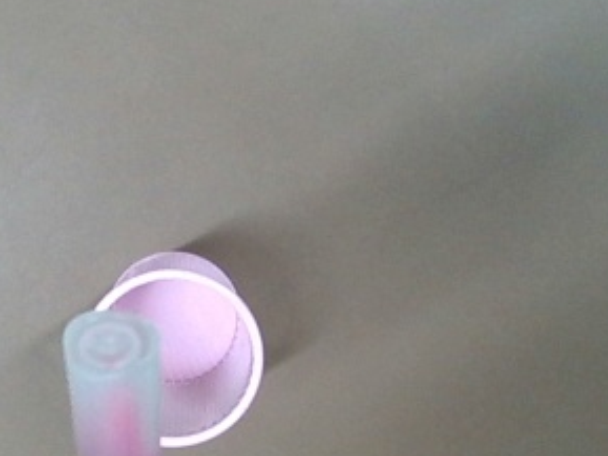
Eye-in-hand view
Does the pink cup at (207, 330) lie beyond 0.83 m of the camera? Return a boolean.
False
Along the optical axis, what's the offset from the pink marker at (116, 425) to the spot at pixel (17, 179) (m)? Digits only.
0.342
Depth reading at the spot at pixel (388, 284) (m)? Digits only.
0.507
Compare the depth of the spot at pixel (173, 15) and the spot at pixel (83, 454); which is closer to the camera?
spot at pixel (83, 454)
What's the depth to the spot at pixel (554, 280) (m)? Digits only.
0.521
Looking at this photo, what's the depth of the spot at pixel (1, 377) (m)? Digits only.
0.479
How much distance lies between the pink marker at (116, 425) and the pink cup at (207, 330), point to point (m)? Digits only.
0.364
